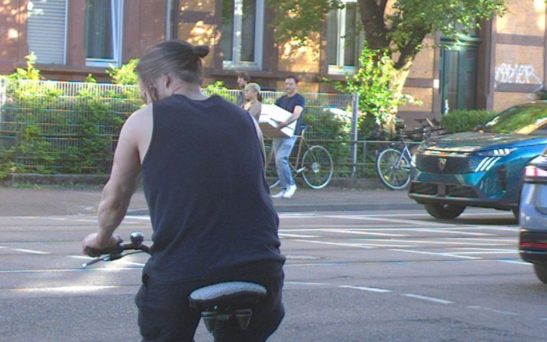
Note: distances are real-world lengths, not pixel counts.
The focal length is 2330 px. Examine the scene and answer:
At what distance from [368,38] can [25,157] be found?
464 inches

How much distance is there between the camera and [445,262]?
72.5ft

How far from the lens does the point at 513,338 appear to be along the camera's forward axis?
15.5 m

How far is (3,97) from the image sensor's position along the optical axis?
33665 mm

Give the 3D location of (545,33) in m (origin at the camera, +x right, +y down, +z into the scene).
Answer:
(5.43, -2.73, 46.39)

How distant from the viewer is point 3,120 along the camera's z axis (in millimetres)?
34053

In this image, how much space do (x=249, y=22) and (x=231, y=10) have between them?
10.6 feet

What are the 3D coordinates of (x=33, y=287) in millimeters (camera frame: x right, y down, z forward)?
(-1776, 858, 17329)

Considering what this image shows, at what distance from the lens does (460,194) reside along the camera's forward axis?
30176 mm

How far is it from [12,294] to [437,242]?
382 inches

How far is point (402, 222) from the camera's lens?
93.0 ft

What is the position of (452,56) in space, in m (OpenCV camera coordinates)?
(3.43, -2.18, 44.61)

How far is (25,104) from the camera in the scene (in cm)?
3344

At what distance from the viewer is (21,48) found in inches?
1490

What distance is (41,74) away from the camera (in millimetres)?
33414
